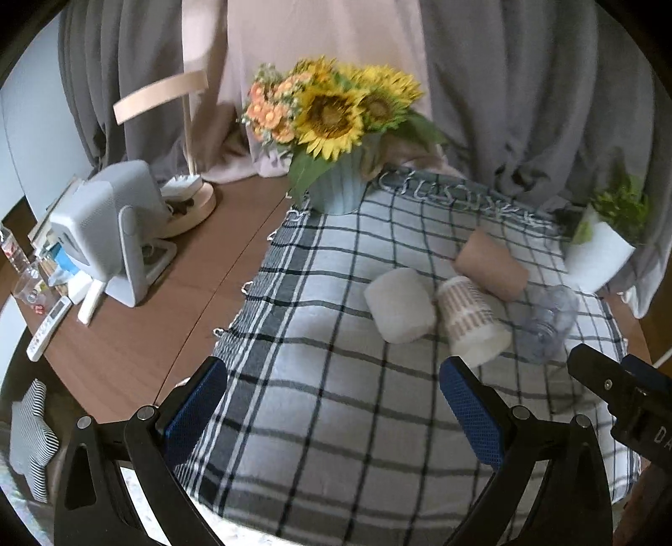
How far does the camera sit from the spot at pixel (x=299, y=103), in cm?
about 24.2 cm
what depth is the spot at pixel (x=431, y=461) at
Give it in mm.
about 194 mm
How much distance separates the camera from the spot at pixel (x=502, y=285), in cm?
about 30.0 cm
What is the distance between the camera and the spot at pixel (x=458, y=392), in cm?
about 8.8 cm
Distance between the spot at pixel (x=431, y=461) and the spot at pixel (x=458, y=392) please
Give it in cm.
about 17.4 cm
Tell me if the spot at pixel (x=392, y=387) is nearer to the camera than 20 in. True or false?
true
